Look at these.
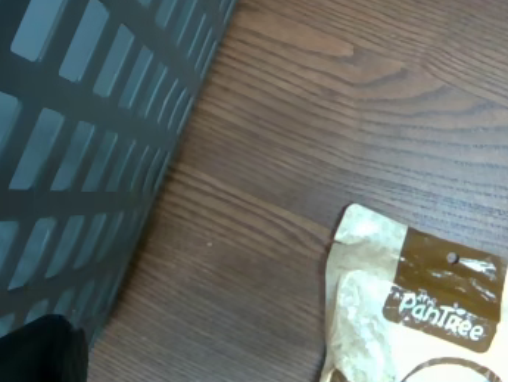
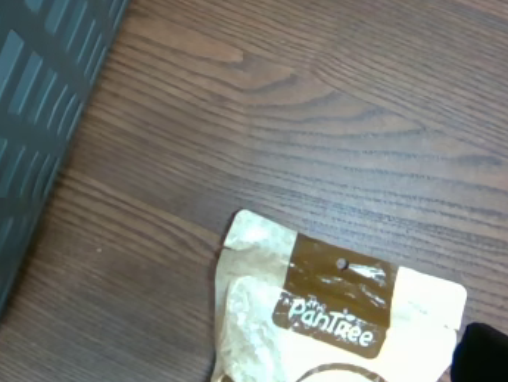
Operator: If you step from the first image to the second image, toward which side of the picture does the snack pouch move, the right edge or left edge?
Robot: Left edge
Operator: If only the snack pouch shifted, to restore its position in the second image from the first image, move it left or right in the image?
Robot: Left
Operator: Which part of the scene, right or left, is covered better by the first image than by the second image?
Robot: Left
